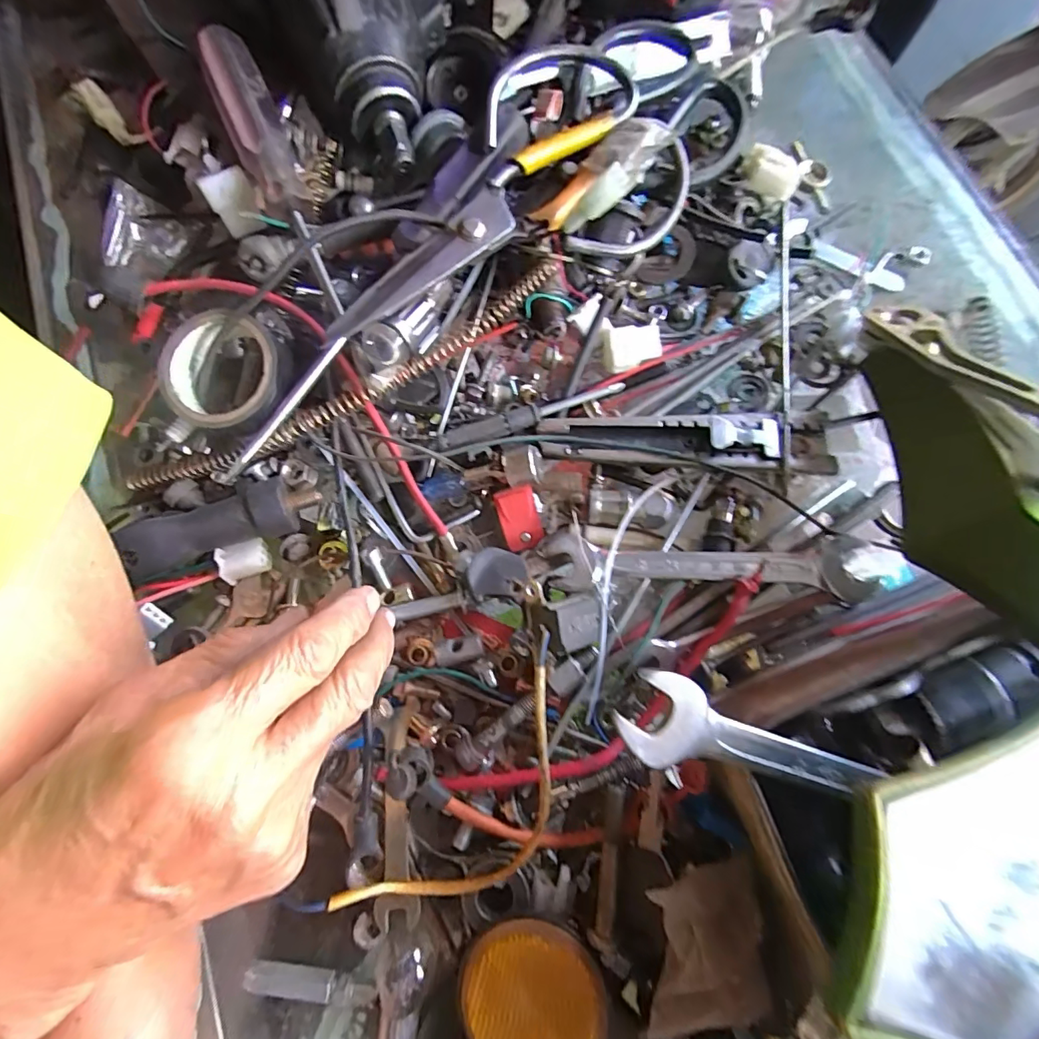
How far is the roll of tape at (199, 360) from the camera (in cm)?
22.6
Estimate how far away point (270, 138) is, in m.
0.230
